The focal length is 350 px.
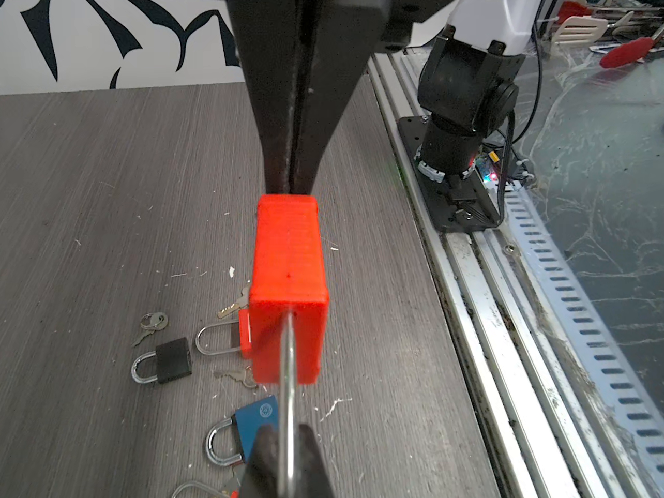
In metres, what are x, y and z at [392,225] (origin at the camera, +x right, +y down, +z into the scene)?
(0.067, -0.026, 0.418)

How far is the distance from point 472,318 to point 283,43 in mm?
323

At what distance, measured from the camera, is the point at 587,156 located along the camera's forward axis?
500 millimetres

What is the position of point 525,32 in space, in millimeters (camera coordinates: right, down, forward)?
(170, -182, 340)

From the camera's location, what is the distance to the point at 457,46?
1.162ft

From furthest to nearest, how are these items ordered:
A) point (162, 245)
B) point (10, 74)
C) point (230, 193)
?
1. point (10, 74)
2. point (230, 193)
3. point (162, 245)

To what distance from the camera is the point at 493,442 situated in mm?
298

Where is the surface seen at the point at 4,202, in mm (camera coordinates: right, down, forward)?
(-431, -57, 398)

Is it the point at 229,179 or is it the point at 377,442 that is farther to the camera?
the point at 229,179

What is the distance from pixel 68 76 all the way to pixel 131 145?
288mm

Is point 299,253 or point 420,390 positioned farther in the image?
point 420,390

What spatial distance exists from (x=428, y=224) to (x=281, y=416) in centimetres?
36.8

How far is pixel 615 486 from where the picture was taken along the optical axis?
277mm

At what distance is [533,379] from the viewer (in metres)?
0.326

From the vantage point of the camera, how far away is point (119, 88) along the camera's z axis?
0.628 m

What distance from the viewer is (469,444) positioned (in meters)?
0.287

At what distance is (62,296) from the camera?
328mm

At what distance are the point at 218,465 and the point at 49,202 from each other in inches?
14.98

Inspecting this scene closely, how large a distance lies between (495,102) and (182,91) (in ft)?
1.585

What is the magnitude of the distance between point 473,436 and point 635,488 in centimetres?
10.5

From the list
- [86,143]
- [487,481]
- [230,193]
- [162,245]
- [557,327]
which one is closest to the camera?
[487,481]

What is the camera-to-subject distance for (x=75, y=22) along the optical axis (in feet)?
1.766

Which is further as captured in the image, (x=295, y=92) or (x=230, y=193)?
(x=230, y=193)
